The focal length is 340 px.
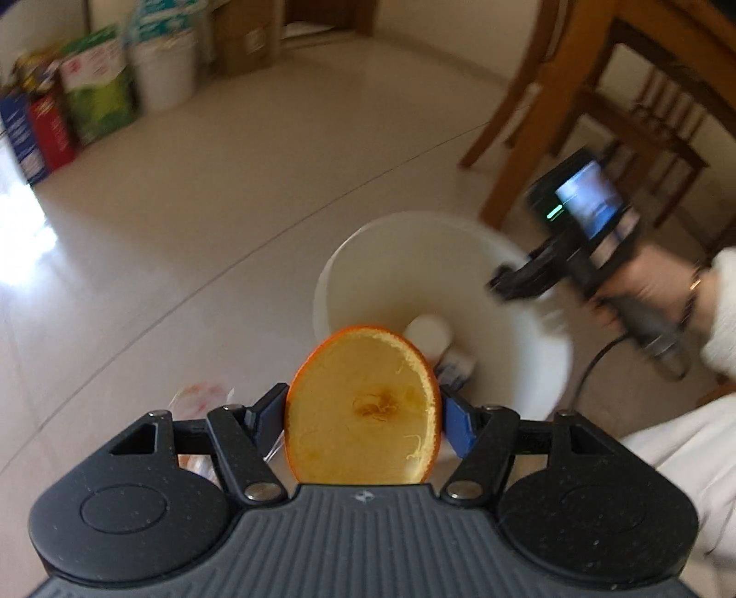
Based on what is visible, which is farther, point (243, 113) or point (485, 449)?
point (243, 113)

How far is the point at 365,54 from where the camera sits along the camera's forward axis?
1.41 m

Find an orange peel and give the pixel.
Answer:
(362, 405)

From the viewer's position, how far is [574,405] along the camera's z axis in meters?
0.53

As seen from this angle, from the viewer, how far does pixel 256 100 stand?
37.81 inches

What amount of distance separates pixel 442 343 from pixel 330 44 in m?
1.88

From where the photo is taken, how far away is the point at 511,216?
0.80 m

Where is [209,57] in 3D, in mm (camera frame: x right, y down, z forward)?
(-632, -1021, 994)

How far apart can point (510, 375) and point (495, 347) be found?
0.04 m

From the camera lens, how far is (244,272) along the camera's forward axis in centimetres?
58.0

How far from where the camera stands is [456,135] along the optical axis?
3.283 ft

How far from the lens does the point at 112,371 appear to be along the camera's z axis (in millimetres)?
437

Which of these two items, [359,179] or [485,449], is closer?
[485,449]

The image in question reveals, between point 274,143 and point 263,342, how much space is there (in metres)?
0.59

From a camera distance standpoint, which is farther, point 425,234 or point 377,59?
point 377,59

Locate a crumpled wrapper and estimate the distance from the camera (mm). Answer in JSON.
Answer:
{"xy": [203, 398], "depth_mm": 449}

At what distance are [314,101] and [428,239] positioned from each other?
92.9 centimetres

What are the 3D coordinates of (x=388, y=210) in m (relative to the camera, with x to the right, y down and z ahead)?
(0.053, -0.214, 0.726)

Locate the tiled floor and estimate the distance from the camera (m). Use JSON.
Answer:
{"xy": [192, 206], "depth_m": 0.652}

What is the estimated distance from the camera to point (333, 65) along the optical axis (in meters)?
1.24
